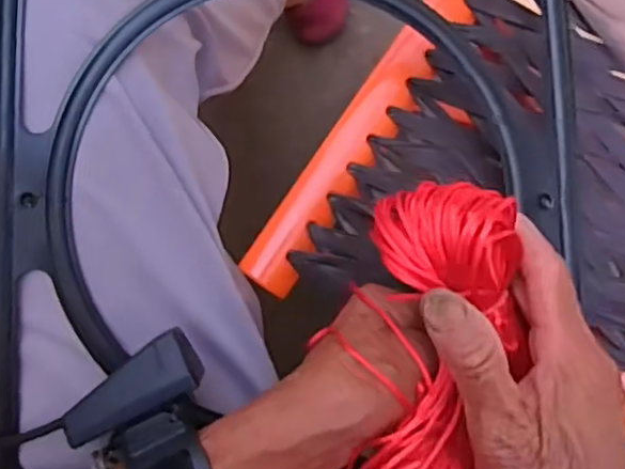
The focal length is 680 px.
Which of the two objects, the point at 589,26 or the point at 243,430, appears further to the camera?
the point at 589,26

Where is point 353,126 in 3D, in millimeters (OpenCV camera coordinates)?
(25, -70, 438)

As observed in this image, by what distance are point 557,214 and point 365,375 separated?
0.155m

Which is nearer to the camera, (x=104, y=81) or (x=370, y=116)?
(x=104, y=81)

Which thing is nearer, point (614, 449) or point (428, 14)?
point (614, 449)

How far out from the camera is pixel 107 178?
360 millimetres

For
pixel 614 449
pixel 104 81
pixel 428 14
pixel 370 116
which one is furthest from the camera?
pixel 370 116

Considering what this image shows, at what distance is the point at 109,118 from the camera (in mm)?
354

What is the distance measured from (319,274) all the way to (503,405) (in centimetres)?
16.4

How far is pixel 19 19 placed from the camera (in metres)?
0.341

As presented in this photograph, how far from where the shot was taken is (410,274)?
333 millimetres

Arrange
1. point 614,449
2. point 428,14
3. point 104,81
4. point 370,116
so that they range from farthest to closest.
1. point 370,116
2. point 428,14
3. point 104,81
4. point 614,449

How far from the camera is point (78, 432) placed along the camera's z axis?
0.332 metres

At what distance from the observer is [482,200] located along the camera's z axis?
12.71 inches

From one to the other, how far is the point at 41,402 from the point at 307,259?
0.177 meters

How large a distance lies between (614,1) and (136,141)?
330mm

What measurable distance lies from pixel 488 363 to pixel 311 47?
1.800 ft

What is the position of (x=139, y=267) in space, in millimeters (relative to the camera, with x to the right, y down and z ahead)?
(-98, 18, 375)

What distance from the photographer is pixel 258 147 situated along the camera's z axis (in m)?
0.778

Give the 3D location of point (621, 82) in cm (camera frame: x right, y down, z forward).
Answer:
(19.9, -10.1, 46.3)

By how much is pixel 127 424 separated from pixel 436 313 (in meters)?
0.157

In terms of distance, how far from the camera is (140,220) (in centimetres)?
37.2

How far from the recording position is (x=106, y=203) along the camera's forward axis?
1.185 ft
